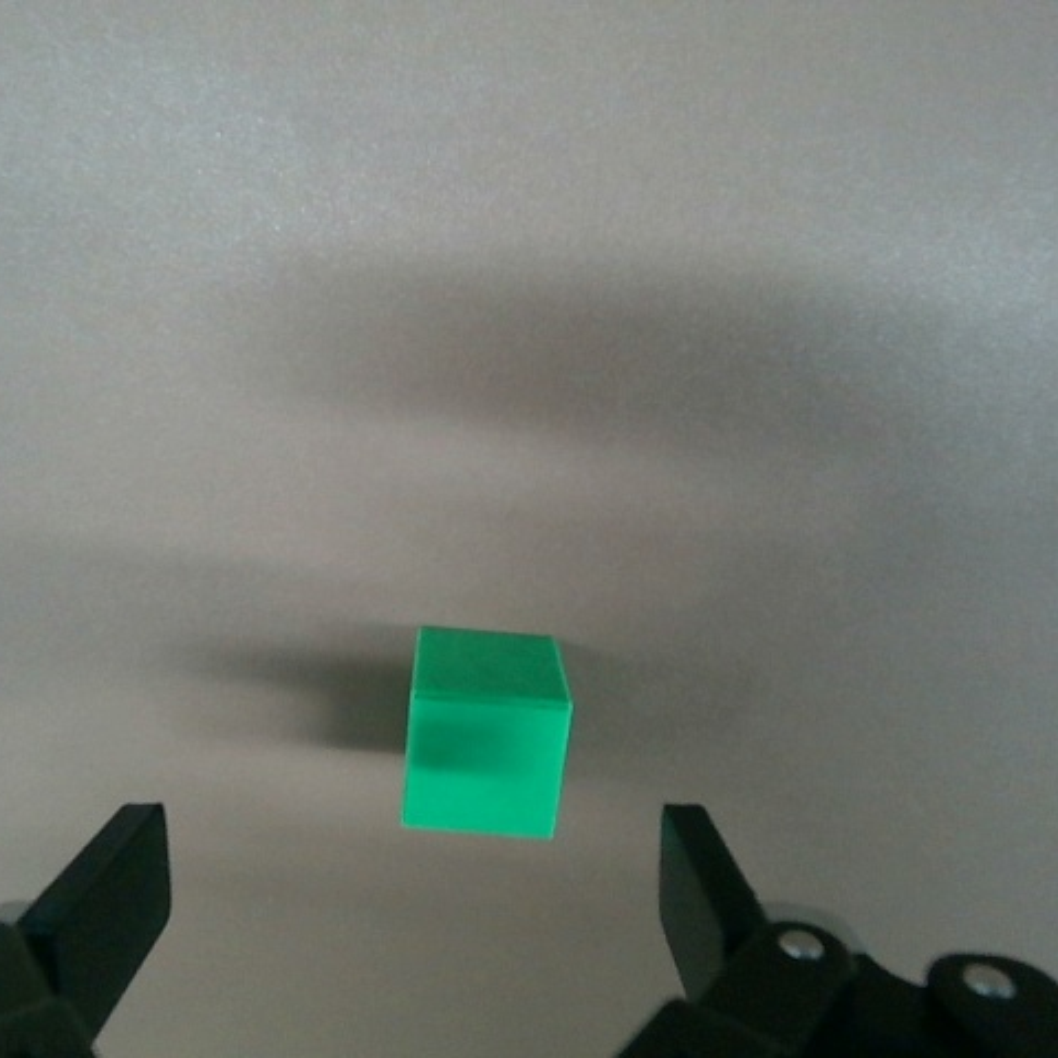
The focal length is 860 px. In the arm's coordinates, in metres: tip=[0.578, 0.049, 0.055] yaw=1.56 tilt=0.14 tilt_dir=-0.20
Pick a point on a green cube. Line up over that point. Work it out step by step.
Green cube: pixel (490, 704)
Going straight down, the gripper lands at: (423, 808)
Gap right in the picture ≈ 0.015 m
Gap up in the picture ≈ 0.025 m
Picture right, in the arm's axes = (cos(yaw), sin(yaw)) = (cos(1.56), sin(1.56)) = (0.011, 1.000)
Picture up, in the arm's axes = (-sin(yaw), cos(yaw)) = (-1.000, 0.011)
Move = gap right × picture right + gap up × picture up = 0.015 × (0.011, 1.000) + 0.025 × (-1.000, 0.011) = (-0.025, 0.015) m
New position = tip + move = (0.578, 0.049) + (-0.025, 0.015) = (0.553, 0.064) m
Length of the move = √((-0.025)² + 0.015²) = 0.029 m
Lined up to begin with (within 0.02 m)? 0.029 ≥ 0.02, so no
